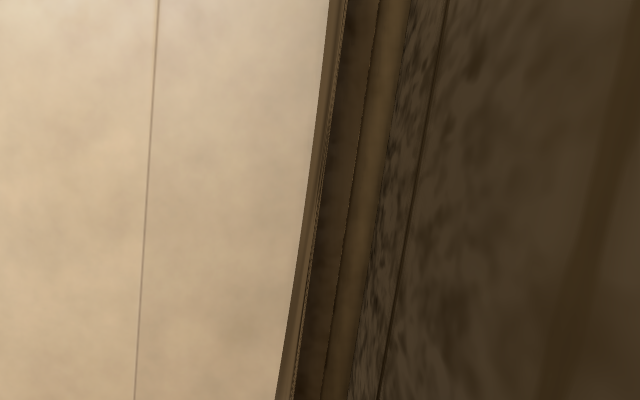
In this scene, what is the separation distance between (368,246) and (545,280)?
0.52 m

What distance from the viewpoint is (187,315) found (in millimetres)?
544

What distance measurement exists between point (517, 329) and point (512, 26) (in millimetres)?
221

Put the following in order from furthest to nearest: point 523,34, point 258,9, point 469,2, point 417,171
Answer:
1. point 258,9
2. point 417,171
3. point 469,2
4. point 523,34

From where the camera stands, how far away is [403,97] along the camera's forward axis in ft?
1.84

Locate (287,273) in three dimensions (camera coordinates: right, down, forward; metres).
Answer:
(-0.059, 0.133, 0.530)

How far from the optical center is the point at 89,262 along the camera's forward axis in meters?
0.54

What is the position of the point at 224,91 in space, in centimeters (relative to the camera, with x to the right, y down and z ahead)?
(-16.0, -18.2, 49.3)

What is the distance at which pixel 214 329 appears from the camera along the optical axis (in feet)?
1.79

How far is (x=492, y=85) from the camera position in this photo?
0.25 metres

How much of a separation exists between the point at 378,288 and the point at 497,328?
363mm

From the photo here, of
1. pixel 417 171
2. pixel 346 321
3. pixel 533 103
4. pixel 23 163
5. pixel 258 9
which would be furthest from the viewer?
pixel 346 321

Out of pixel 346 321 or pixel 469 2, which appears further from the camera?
pixel 346 321

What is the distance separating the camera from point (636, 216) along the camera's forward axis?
0.395 feet

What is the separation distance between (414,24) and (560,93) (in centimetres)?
46.9

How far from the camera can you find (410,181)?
44.1 cm

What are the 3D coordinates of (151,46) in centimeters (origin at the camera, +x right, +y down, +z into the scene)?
(-27.9, -25.4, 48.7)

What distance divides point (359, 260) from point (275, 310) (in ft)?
0.76

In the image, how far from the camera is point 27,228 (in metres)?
0.53

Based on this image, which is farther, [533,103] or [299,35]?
[299,35]

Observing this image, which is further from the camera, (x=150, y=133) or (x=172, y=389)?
(x=172, y=389)

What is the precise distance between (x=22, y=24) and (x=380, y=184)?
700 millimetres

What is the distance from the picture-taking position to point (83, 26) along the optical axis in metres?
0.48
